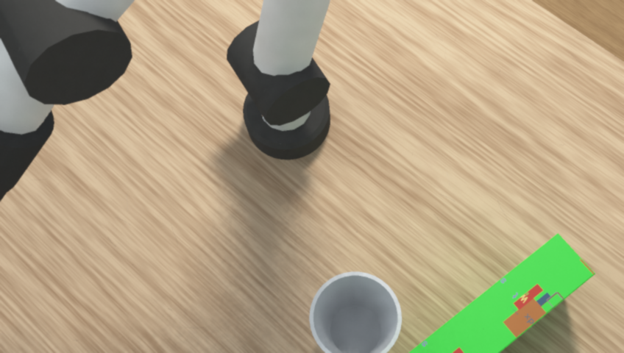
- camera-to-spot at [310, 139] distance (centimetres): 67
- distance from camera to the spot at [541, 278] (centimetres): 56
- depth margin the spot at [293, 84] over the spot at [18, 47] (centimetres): 19
